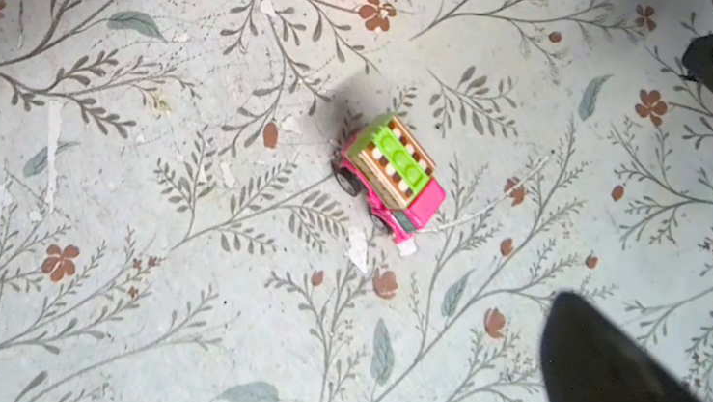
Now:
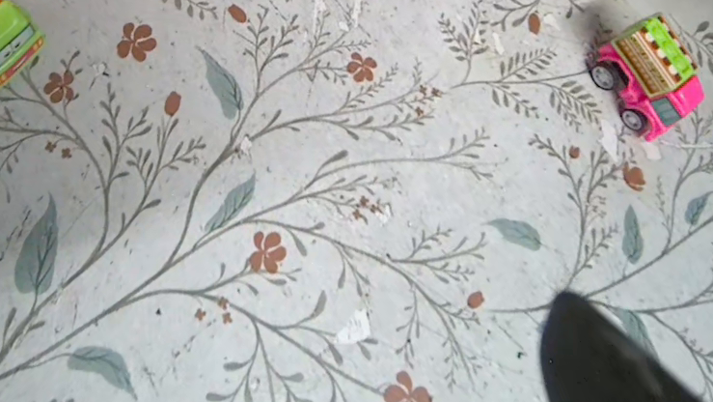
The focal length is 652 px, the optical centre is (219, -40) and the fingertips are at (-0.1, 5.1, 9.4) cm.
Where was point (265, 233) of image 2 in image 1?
out of view
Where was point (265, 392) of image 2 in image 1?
out of view
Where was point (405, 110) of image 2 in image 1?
[115, 297]
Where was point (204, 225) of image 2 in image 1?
out of view
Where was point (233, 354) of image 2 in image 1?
out of view
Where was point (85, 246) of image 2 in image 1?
out of view
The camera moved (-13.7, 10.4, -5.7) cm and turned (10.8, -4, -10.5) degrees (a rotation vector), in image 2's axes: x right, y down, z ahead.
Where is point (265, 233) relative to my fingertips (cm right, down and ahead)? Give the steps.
Match in image 1: out of view, so can't triangulate
Estimated depth ~ 26.3 cm
Right of the camera ~ 1.9 cm
Down from the camera ~ 10.3 cm
Offset = (right, down, depth) - fingertips = (1.9, 10.3, 26.3) - (-0.1, 5.1, 9.4) = (2.0, 5.2, 16.9) cm
Between the fingers? no
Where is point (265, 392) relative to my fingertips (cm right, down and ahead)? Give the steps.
Match in image 1: out of view, so can't triangulate
Estimated depth ~ 24.2 cm
Right of the camera ~ 1.7 cm
Down from the camera ~ 15.0 cm
Offset = (right, down, depth) - fingertips = (1.7, 15.0, 24.2) - (-0.1, 5.1, 9.4) = (1.8, 9.9, 14.8) cm
Between the fingers? no
